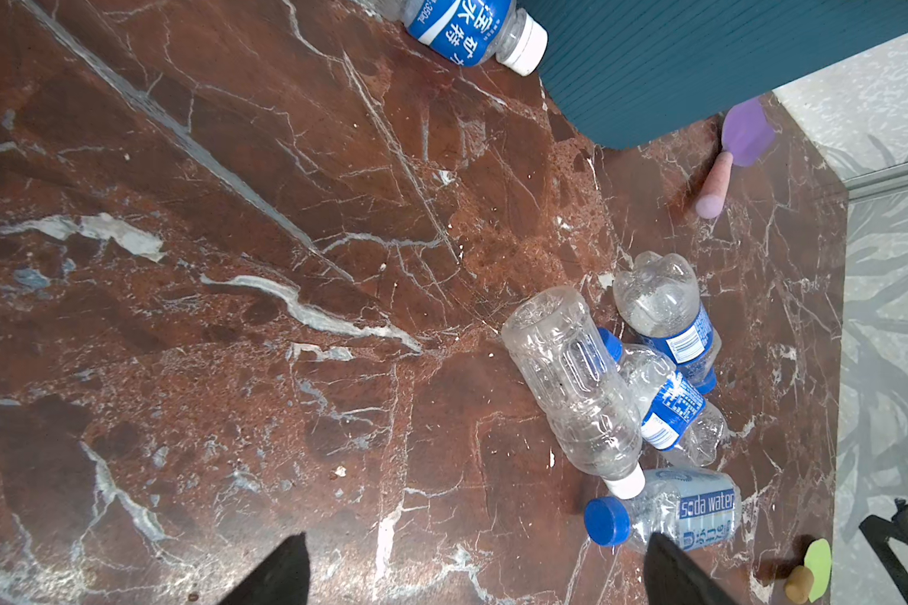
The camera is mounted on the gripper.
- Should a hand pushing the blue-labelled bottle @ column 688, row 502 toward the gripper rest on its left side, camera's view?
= no
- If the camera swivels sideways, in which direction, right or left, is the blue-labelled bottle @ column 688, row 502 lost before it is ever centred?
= left
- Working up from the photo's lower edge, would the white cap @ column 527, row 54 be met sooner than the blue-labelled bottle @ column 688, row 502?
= no
